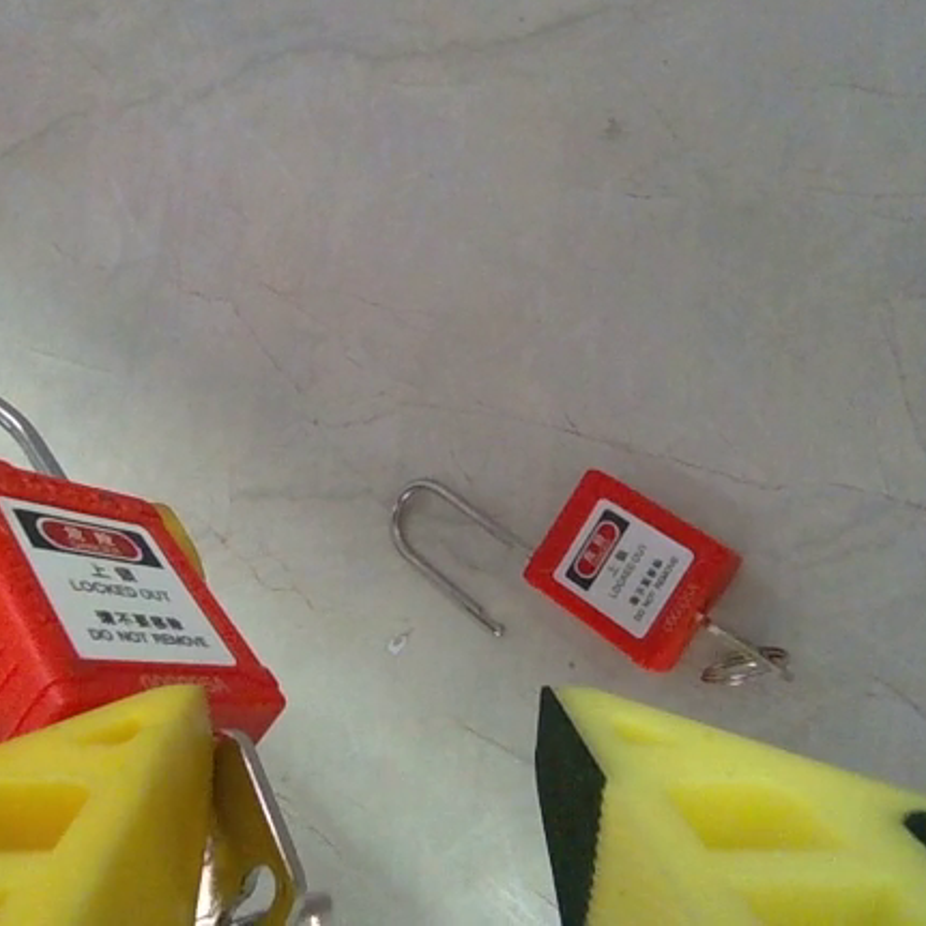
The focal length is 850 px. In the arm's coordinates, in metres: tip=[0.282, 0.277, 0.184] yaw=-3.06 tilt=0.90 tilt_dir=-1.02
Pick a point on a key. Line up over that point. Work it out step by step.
Key: pixel (235, 830)
Going straight down, the gripper lands at: (686, 700)
Offset right in the image ≈ -0.016 m
Offset up in the image ≈ -0.011 m
Image right, in the arm's axes = (cos(yaw), sin(yaw)) = (cos(-3.06), sin(-3.06)) = (-0.997, -0.082)
Image up, in the arm's axes = (-sin(yaw), cos(yaw)) = (0.082, -0.997)
Move = offset right × image right + offset up × image up = -0.016 × (-0.997, -0.082) + (-0.011) × (0.082, -0.997) = (0.015, 0.012) m
New position = tip + move = (0.282, 0.277) + (0.015, 0.012) = (0.297, 0.289) m
Distance to move = √(0.015² + 0.012²) = 0.019 m
Lined up to begin with (within 0.02 m)? 0.019 < 0.02, so yes
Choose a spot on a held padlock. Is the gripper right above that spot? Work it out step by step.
Held padlock: pixel (84, 606)
Going straight down, the gripper lands at: (686, 700)
Offset right in the image ≈ -0.031 m
Offset up in the image ≈ 0.014 m
Image right, in the arm's axes = (cos(yaw), sin(yaw)) = (cos(-3.06), sin(-3.06)) = (-0.997, -0.082)
Image up, in the arm's axes = (-sin(yaw), cos(yaw)) = (0.082, -0.997)
Move = offset right × image right + offset up × image up = -0.031 × (-0.997, -0.082) + 0.014 × (0.082, -0.997) = (0.032, -0.011) m
New position = tip + move = (0.282, 0.277) + (0.032, -0.011) = (0.314, 0.266) m
Distance to move = √(0.032² + (-0.011)²) = 0.034 m
Lined up (within 0.02 m)? 0.034 ≥ 0.02, so no
